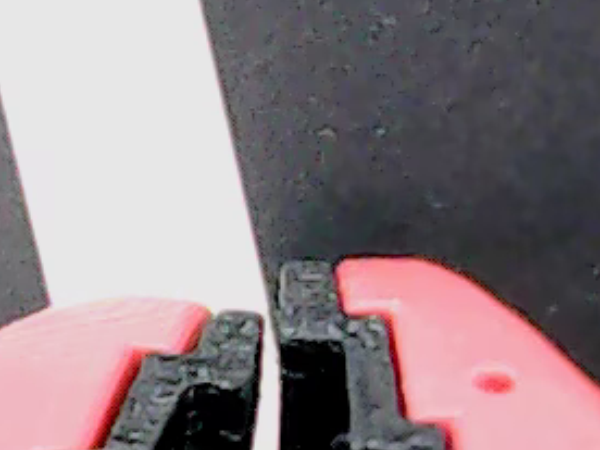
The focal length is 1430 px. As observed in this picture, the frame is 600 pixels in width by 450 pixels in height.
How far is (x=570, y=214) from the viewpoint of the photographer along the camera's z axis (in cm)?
6.9

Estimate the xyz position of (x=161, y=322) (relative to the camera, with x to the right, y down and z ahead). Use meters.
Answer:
(-0.005, 0.004, 0.055)

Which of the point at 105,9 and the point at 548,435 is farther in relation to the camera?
the point at 105,9

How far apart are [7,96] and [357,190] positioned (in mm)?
18

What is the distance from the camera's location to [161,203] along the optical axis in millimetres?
69

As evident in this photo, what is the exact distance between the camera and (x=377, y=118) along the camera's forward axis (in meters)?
0.069

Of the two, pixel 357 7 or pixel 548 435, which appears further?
pixel 357 7

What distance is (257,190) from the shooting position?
2.72 inches

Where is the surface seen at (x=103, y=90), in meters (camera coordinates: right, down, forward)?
(-0.009, -0.007, 0.069)

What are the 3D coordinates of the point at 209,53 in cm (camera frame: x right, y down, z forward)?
(-0.4, -0.8, 6.9)

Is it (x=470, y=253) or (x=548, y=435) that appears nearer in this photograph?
(x=548, y=435)

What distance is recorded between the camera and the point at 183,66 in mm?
69

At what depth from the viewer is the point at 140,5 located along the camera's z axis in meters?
0.069

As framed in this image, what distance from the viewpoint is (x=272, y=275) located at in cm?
6.9

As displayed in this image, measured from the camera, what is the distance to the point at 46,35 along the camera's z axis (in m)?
0.069

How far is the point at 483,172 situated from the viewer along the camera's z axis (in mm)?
69
